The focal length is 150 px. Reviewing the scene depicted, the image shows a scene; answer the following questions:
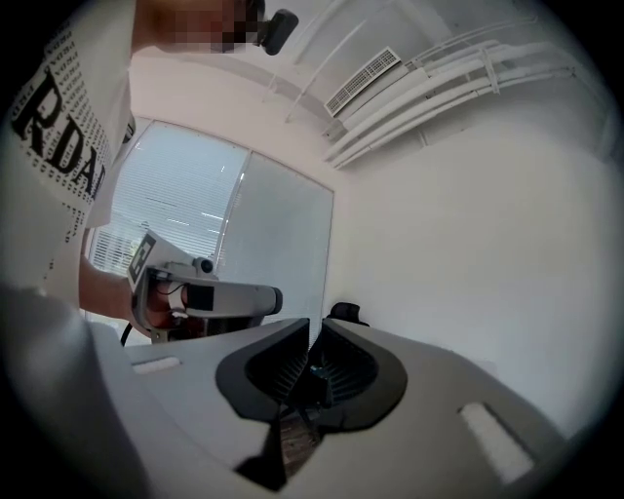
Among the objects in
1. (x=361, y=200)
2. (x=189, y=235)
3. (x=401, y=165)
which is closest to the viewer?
(x=189, y=235)

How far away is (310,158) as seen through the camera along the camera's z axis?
1781 millimetres

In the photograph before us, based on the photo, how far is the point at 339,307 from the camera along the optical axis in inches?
60.37

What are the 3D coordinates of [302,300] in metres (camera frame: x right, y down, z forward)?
(-0.111, 0.574, 1.500)

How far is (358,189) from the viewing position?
201.0cm

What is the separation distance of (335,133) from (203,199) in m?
2.006

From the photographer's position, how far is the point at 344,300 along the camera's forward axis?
1796mm

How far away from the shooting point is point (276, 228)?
56.10 inches

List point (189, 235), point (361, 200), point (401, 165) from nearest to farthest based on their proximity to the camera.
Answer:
point (189, 235), point (401, 165), point (361, 200)

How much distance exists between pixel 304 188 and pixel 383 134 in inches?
43.96

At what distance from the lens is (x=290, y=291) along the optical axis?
1.430m

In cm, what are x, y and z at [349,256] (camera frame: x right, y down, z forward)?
(48.0, 13.4, 190.3)

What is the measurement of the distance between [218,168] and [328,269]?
1595mm

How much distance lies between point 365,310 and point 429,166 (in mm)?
1709

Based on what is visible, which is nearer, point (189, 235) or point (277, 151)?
point (189, 235)

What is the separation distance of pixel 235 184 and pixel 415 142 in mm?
2050

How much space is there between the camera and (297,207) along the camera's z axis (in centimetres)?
159.2

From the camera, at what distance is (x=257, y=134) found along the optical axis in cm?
140.3

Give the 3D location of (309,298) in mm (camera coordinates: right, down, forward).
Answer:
(-40, 569, 1549)

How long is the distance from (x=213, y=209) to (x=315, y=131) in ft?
6.125

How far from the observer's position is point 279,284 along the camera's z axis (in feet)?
4.514

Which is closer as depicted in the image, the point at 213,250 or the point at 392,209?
the point at 213,250
